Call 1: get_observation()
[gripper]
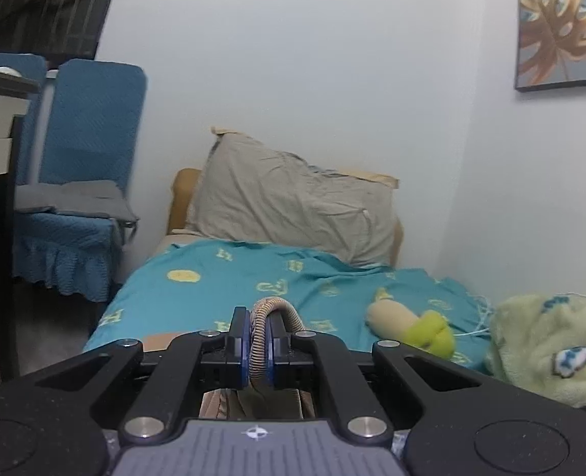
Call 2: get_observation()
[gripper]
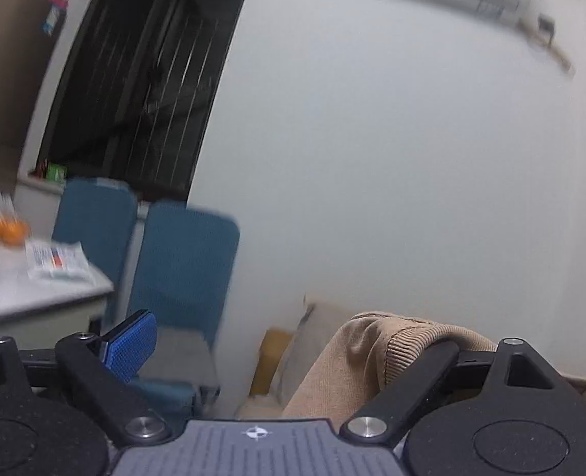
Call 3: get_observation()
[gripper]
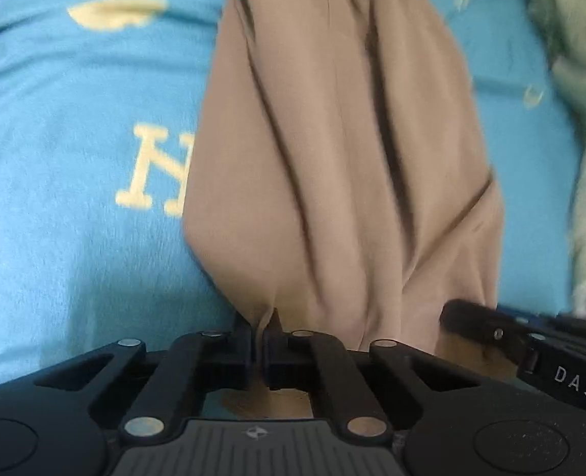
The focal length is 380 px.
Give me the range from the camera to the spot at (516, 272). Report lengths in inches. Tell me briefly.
The depth is 12.2 inches.
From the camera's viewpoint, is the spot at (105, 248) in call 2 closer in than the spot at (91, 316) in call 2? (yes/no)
no
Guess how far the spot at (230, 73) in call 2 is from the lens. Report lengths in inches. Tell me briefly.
About 53.3 inches from the camera.
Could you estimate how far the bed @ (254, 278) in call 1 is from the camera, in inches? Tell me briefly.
Around 34.2 inches.
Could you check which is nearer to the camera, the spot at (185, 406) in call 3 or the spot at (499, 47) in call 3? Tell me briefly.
Closer: the spot at (185, 406) in call 3
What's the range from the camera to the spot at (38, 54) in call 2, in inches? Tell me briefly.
Approximately 53.6 inches.
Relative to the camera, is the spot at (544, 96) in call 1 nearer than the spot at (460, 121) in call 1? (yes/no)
yes
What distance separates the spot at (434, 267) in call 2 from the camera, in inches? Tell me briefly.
The camera is 49.9 inches from the spot at (434, 267) in call 2.
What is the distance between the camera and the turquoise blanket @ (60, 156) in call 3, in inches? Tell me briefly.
That's 7.5 inches.
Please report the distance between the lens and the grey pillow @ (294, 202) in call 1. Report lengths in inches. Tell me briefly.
46.2 inches.
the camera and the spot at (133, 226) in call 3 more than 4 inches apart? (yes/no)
yes
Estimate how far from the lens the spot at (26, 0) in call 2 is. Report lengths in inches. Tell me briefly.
I'd estimate 44.7 inches.
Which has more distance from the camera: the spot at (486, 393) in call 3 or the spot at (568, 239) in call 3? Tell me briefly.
The spot at (568, 239) in call 3 is further.
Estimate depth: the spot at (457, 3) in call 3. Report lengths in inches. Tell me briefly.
It's roughly 15.7 inches from the lens.
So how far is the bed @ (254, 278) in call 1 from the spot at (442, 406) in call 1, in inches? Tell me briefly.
I'd say 32.1 inches.
